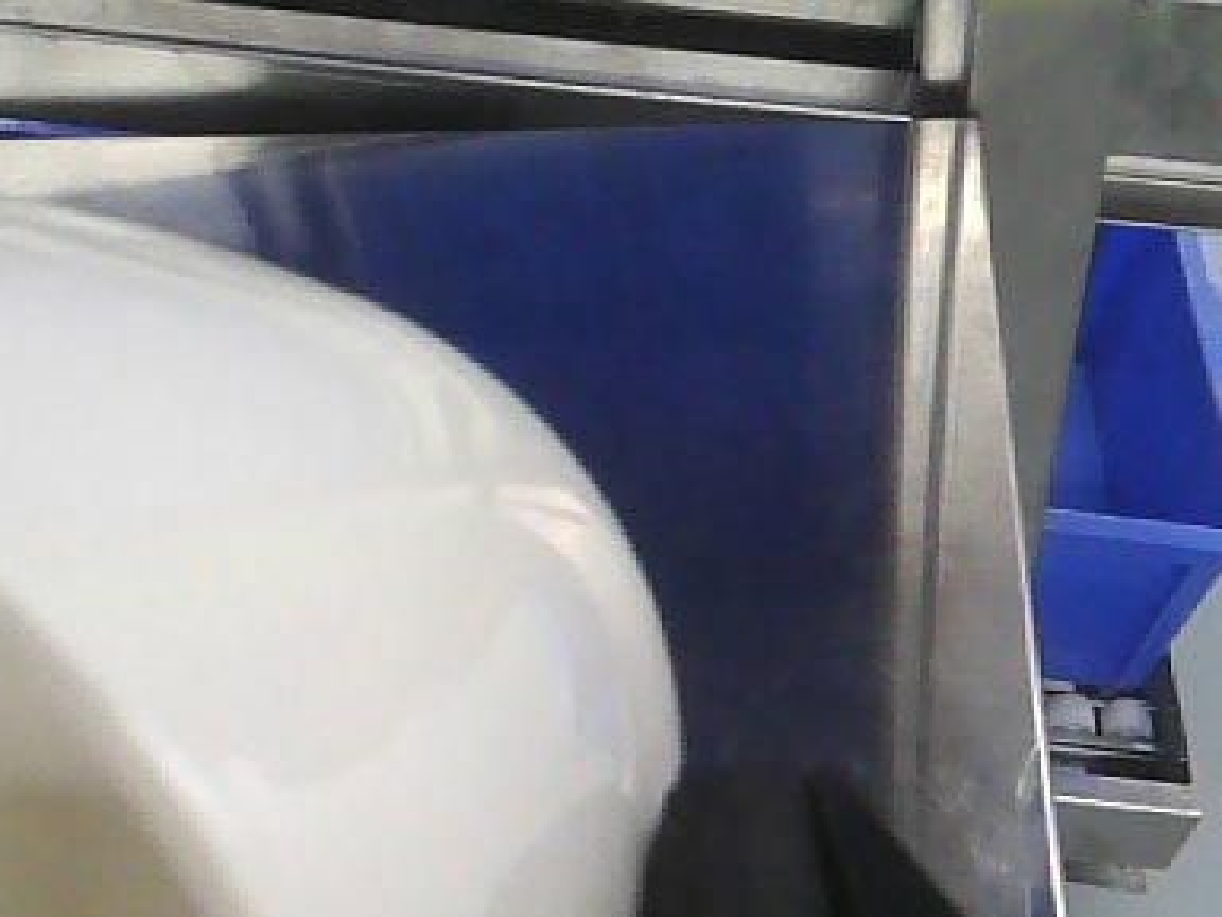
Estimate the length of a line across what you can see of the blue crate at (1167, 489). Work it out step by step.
Real size ≈ 29.9 cm
Edge pixels: (1132, 685), (1208, 271)
Apparent size = √((1208 − 1132)² + (685 − 271)²) = 421 px
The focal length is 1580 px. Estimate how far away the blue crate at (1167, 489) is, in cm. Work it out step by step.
Depth = focal length × real size ÷ apparent size = 1580 × 29.9 ÷ 421 = 112.2 cm
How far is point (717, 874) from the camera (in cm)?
10.3
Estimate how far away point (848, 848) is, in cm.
10.4
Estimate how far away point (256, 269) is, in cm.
13.2
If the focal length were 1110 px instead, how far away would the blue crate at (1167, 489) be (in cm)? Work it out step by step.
Depth = focal length × real size ÷ apparent size = 1110 × 29.9 ÷ 421 = 78.8 cm
